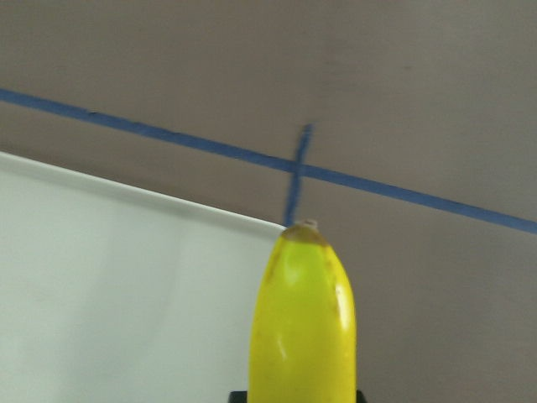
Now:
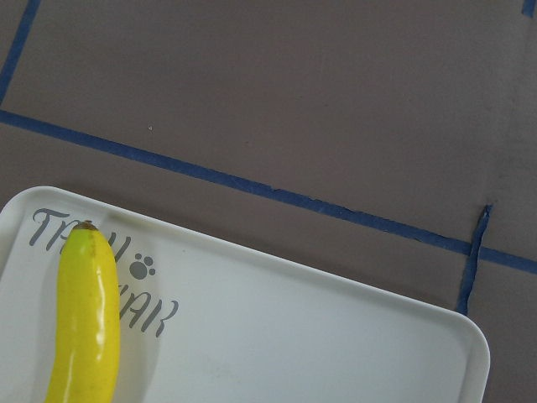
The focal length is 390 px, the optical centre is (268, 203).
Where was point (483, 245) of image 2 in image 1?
[307, 163]
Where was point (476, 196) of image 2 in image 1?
[297, 116]
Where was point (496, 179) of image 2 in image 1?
[316, 99]
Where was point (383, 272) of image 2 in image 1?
[207, 193]
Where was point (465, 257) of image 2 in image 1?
[289, 174]
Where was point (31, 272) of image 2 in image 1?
out of view
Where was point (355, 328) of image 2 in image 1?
[179, 249]
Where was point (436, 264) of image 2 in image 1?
[260, 182]
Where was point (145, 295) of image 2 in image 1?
out of view
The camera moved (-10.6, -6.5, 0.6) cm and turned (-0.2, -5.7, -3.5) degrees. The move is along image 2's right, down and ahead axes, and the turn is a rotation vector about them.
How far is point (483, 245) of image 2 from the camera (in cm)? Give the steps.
Match in image 1: (307, 163)
Lens distortion: small
With the camera's turn undone = (307, 163) rotated by (0.2, 5.7, 3.5) degrees = (349, 165)
Parallax in x = 349 − 483 = -134 px
Pixels from centre = 349 − 268 = 81 px
Depth = (focal length × move right − pixels from centre × move ahead) / parallax = (390 × (-10.6) − 81 × 0.6) / (-134) = (-4134 − 48.6) / (-134) = -4182.6 / (-134) = 31.2 cm
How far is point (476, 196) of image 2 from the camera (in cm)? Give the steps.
Match in image 1: (297, 116)
Lens distortion: small
With the camera's turn undone = (297, 116) rotated by (0.2, 5.7, 3.5) degrees = (342, 117)
Parallax in x = 342 − 476 = -134 px
Pixels from centre = 342 − 268 = 74 px
Depth = (focal length × move right − pixels from centre × move ahead) / parallax = (390 × (-10.6) − 74 × 0.6) / (-134) = (-4134 − 44.4) / (-134) = -4178.4 / (-134) = 31.2 cm
